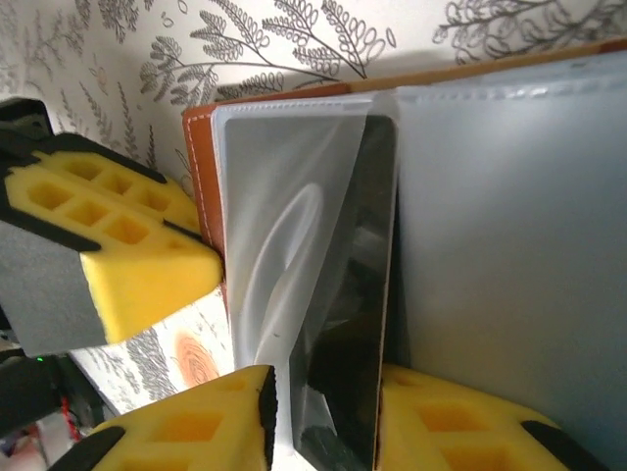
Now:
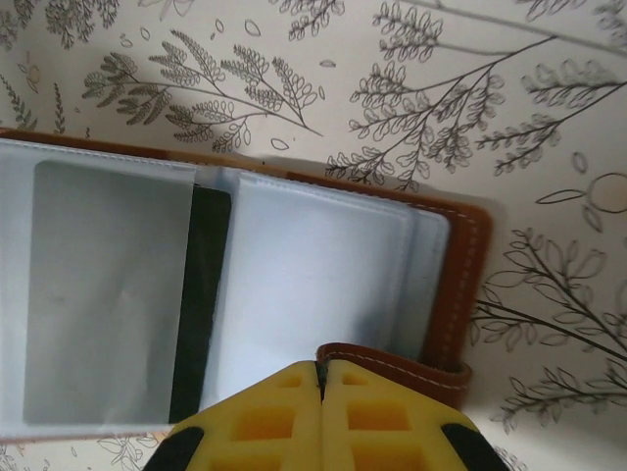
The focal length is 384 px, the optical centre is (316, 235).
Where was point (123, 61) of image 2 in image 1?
[168, 44]
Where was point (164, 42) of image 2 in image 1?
[201, 12]
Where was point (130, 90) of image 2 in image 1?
[179, 77]
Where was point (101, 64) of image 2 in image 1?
[150, 52]
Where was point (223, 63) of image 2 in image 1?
[265, 22]
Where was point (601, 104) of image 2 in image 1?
out of view
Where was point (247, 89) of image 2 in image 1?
[295, 52]
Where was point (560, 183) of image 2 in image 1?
out of view
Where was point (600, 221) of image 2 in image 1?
out of view
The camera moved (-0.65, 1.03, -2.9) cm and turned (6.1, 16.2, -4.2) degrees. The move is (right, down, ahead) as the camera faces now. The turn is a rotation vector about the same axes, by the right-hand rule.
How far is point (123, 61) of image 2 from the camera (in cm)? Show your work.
Match in image 1: (168, 44)
Lens distortion: small
Corrected for the turn = (168, 44) rotated by (-6.1, -16.2, 4.2) degrees = (52, 52)
Parallax in x = 52 − 123 = -71 px
Pixels from centre = 52 − 316 = -264 px
Depth = (focal length × move right − pixels from centre × move ahead) ÷ parallax = (384 × (-0.65) − (-264) × (-2.9)) ÷ (-71) = (-249.6 − 765.6) ÷ (-71) = -1015.2 ÷ (-71) = 14.3 cm
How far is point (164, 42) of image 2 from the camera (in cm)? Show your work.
Match in image 1: (201, 12)
Lens distortion: small
Corrected for the turn = (201, 12) rotated by (-6.1, -16.2, 4.2) degrees = (97, 28)
Parallax in x = 97 − 164 = -67 px
Pixels from centre = 97 − 316 = -219 px
Depth = (focal length × move right − pixels from centre × move ahead) ÷ parallax = (384 × (-0.65) − (-219) × (-2.9)) ÷ (-67) = (-249.6 − 635.1) ÷ (-67) = -884.7 ÷ (-67) = 13.2 cm
